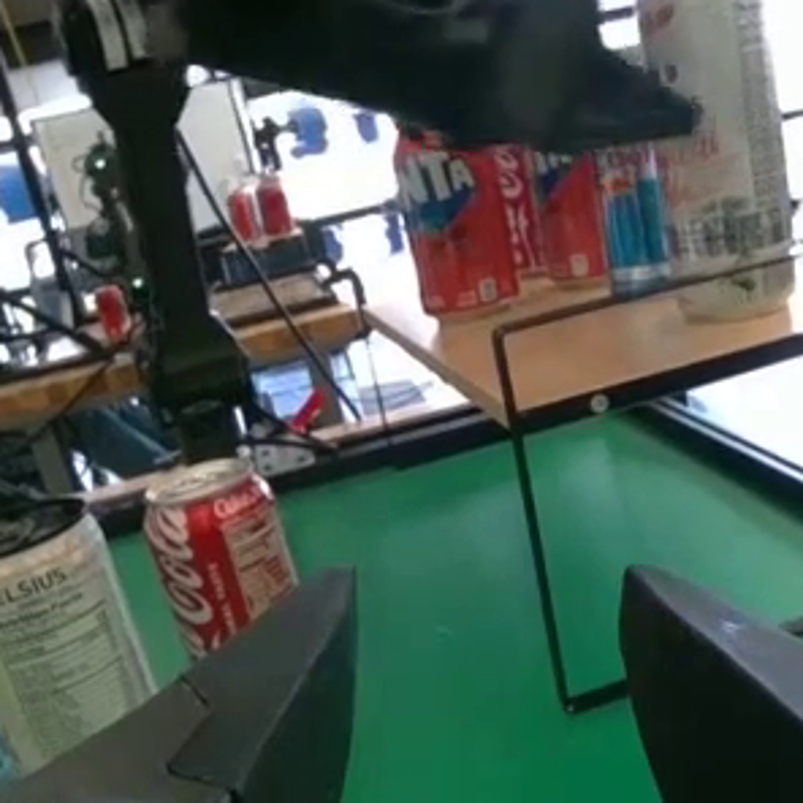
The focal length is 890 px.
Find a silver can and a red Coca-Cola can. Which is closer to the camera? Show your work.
Silver can: pixel (36, 603), depth ≈ 33.4 cm
Red Coca-Cola can: pixel (218, 535), depth ≈ 43.3 cm
Compare the depths: 33.4 < 43.3
Closer: silver can
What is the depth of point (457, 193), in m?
0.54
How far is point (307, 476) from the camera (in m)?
0.83
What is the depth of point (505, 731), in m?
0.42
